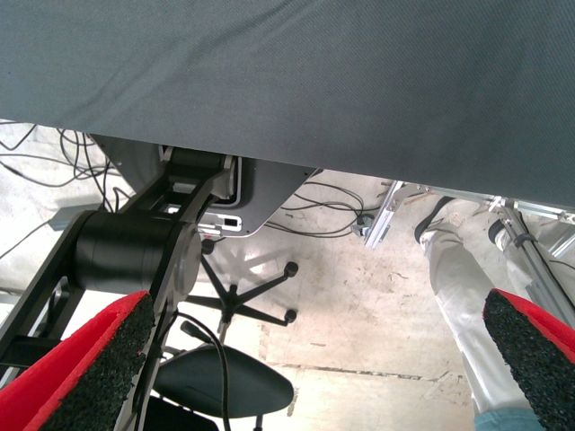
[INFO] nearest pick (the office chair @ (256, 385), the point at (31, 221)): The office chair @ (256, 385)
